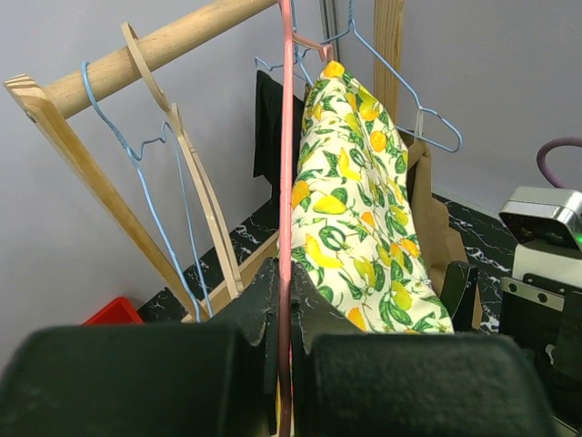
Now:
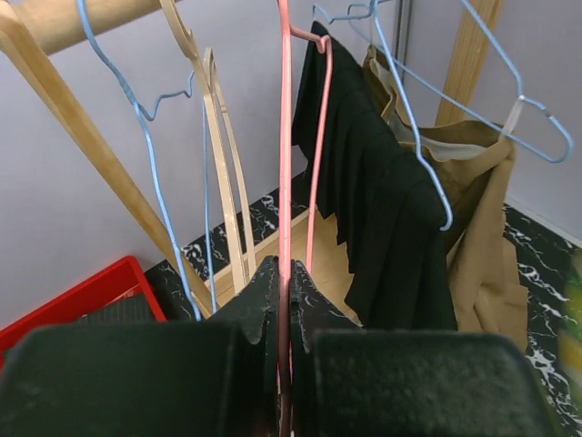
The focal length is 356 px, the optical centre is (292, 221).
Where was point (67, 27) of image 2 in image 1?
[77, 99]
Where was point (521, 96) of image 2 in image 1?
[420, 107]
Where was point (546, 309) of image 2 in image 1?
[494, 280]
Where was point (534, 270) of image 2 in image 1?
[479, 250]
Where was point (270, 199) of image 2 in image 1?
[243, 228]
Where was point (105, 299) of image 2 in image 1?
hidden
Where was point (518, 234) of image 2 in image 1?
[462, 223]
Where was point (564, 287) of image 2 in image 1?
[504, 259]
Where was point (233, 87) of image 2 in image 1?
[196, 133]
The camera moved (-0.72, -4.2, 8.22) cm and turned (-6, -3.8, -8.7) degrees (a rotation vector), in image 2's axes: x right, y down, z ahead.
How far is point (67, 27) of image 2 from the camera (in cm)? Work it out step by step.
Same point in image 1: (77, 99)
Lens distortion: small
With the camera's turn undone = (77, 99) rotated by (6, 3.8, 8.7) degrees = (123, 31)
Disparity in x = 123 − 67 = 56 px
Pixels from centre = 123 − 292 = -169 px
Depth = (focal length × move right − pixels from centre × move ahead) ÷ disparity = (356 × (-0.72) − (-169) × 8.22) ÷ 56 = (-256.32 − (-1389.18)) ÷ 56 = 1132.86 ÷ 56 = 20.2 cm
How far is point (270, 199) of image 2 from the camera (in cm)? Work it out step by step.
Same point in image 1: (243, 228)
Lens distortion: small
With the camera's turn undone = (243, 228) rotated by (6, 3.8, 8.7) degrees = (269, 185)
Disparity in y = 185 − 199 = -14 px
Pixels from centre = 185 − 221 = -36 px
Depth = (focal length × move down − pixels from centre × move ahead) ÷ disparity = (356 × (-4.2) − (-36) × 8.22) ÷ (-14) = (-1495.2 − (-295.92)) ÷ (-14) = -1199.28 ÷ (-14) = 85.7 cm
